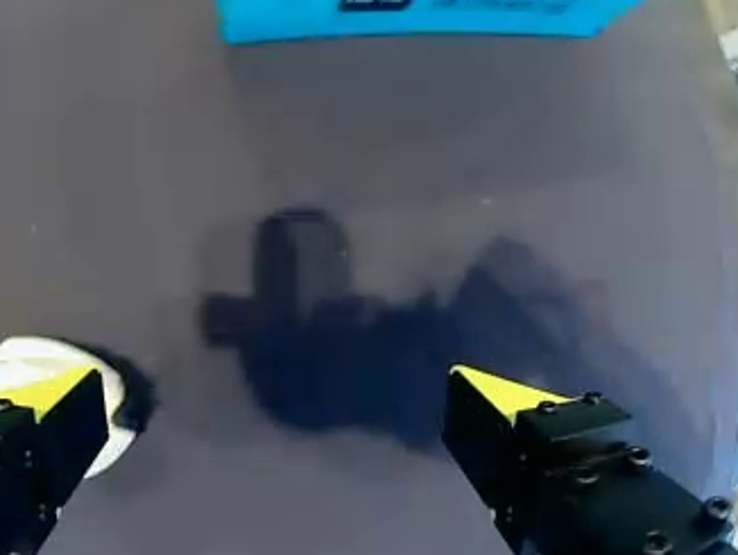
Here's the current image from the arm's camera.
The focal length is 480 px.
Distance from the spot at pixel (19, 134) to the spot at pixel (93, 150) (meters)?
0.067 m
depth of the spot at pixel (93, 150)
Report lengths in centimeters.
29.5 cm
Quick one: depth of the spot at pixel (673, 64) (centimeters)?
45.1 cm
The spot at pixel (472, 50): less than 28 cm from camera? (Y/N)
N
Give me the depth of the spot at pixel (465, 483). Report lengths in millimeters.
383 mm
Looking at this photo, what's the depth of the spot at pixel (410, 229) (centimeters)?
36.0 cm
